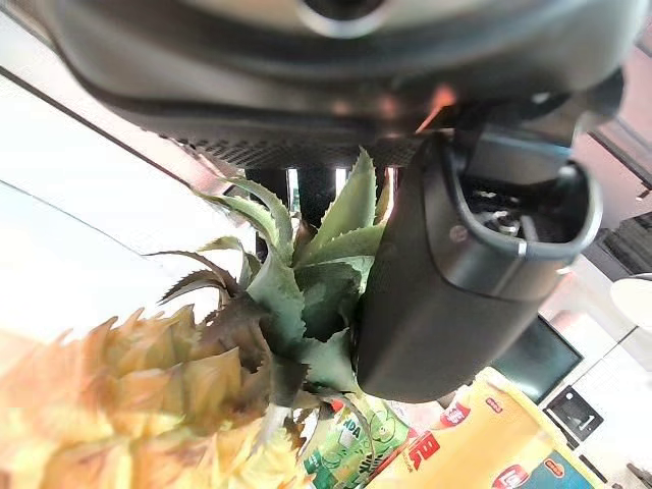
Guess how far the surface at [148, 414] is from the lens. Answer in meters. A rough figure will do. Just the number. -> 0.07
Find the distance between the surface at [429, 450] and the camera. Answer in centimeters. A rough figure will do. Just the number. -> 25
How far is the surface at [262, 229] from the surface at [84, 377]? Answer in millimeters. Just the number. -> 56
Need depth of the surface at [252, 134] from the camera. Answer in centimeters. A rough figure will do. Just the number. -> 6
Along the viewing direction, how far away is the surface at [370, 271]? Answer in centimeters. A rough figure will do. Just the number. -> 8
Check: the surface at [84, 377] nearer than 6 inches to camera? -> Yes.
